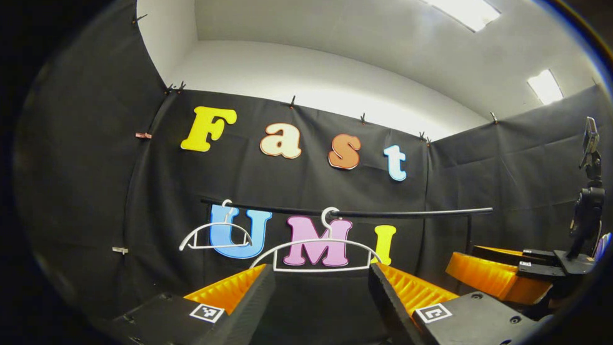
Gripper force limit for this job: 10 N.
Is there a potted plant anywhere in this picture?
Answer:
No, there is no potted plant in view.
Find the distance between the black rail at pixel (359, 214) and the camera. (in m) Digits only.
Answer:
0.461
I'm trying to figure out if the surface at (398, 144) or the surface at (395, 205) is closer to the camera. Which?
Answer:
surface at (395, 205)
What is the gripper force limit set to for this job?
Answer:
The gripper force limit is set to 10 N.
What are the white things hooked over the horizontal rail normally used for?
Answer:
They are hangers, normally used for hanging up clothes.
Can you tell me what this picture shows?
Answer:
A fisheye view shows a gripper with orange fingers facing white hangers on a dark rail, with colorful letters spelling "Fast UMI" on a black curtain behind.
